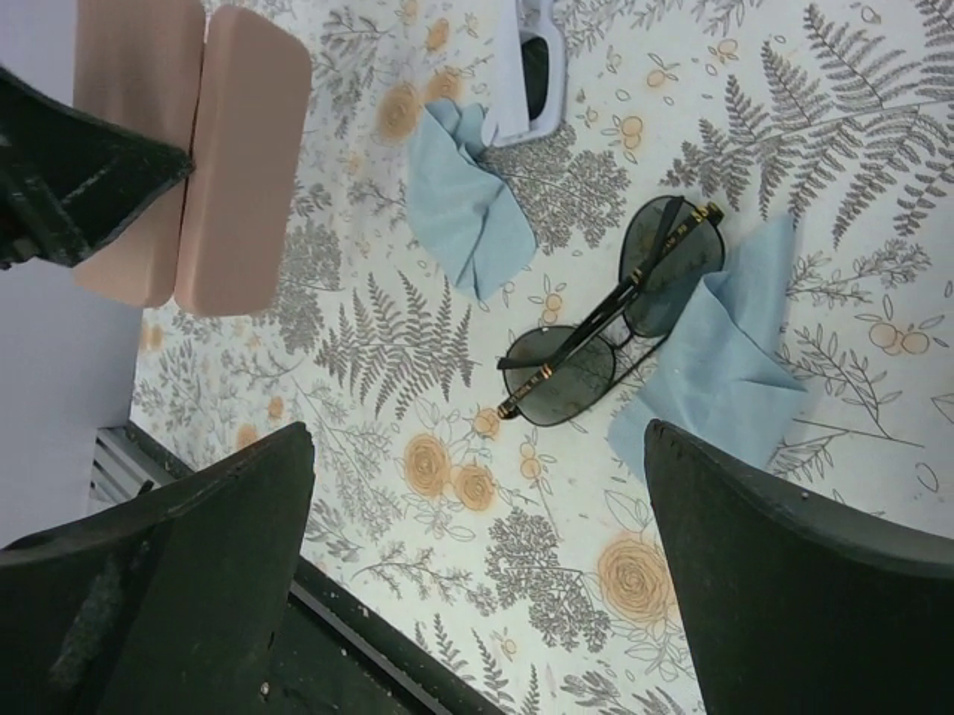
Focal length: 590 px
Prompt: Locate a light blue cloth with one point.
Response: (716,358)

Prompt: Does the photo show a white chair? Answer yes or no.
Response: No

